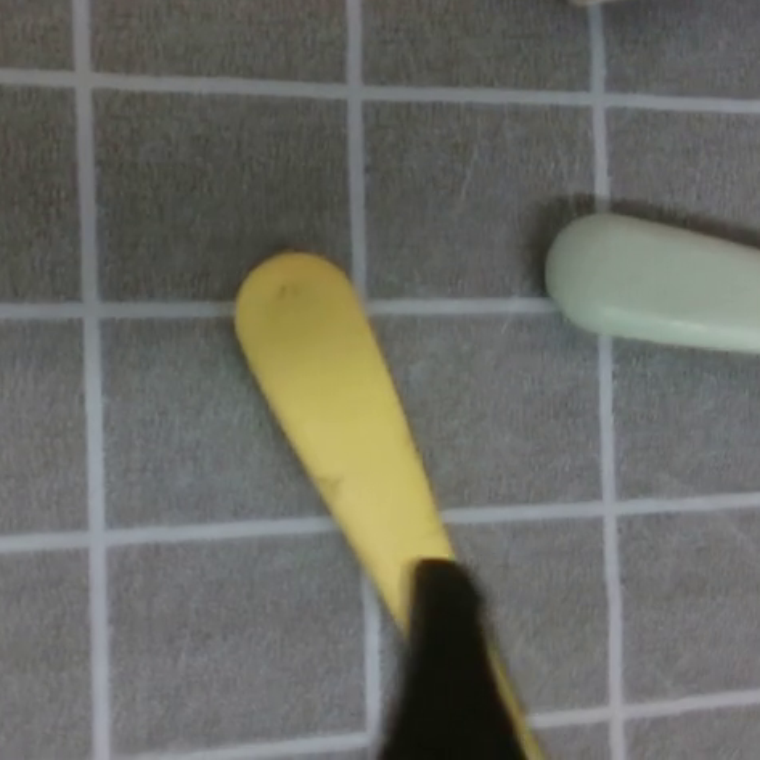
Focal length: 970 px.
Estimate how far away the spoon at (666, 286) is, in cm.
20.1
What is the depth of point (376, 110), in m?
0.194
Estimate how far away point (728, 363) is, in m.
0.208
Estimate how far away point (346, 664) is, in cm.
18.7
